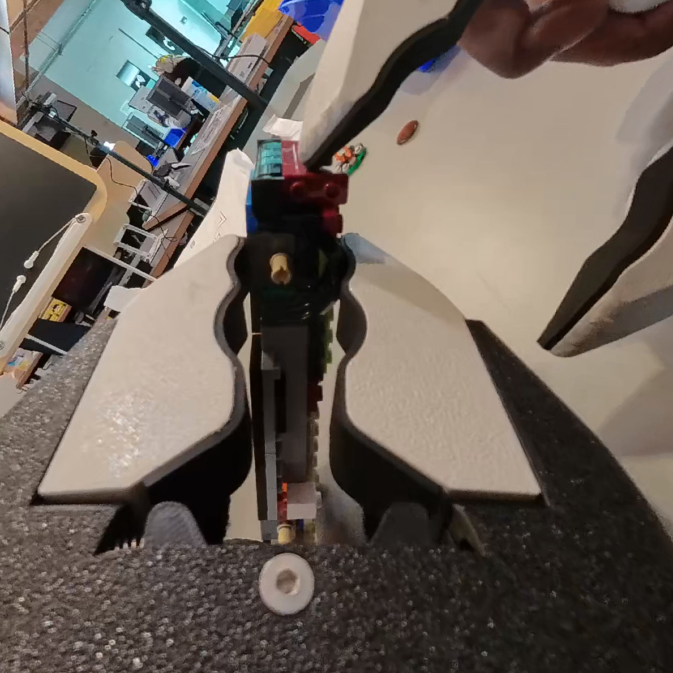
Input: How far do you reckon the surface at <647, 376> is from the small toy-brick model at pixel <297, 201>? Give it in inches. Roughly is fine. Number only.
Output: 5
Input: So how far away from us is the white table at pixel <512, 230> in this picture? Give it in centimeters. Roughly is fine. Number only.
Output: 22
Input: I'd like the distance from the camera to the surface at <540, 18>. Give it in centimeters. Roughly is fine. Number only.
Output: 11
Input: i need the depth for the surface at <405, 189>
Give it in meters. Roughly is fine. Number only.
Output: 0.30
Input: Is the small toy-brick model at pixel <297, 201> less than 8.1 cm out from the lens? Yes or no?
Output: no
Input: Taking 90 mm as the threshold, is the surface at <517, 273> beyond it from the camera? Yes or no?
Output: yes
